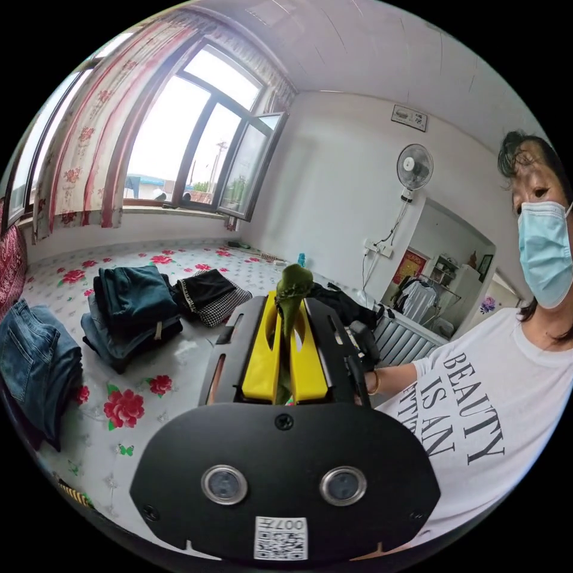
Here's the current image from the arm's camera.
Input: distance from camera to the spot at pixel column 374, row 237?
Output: The depth is 1.61 m.
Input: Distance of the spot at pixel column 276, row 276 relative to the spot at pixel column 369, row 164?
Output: approx 1.57 m
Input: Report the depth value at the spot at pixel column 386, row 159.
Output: Maybe 1.31 m.
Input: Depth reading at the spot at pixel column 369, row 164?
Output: The camera is 1.41 m from the spot at pixel column 369, row 164.
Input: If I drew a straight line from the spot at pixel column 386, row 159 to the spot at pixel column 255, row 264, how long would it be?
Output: Around 1.84 m.
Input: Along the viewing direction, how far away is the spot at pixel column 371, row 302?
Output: The depth is 1.64 m.
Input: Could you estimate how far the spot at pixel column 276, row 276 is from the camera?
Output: 1.64 m or so.
